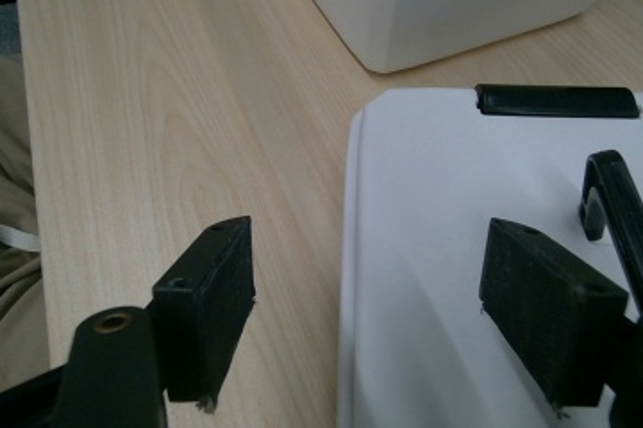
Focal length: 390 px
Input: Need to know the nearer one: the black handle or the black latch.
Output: That's the black handle.
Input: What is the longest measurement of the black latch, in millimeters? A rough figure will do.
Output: close to 68 millimetres
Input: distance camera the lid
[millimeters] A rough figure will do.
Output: Roughly 152 millimetres.
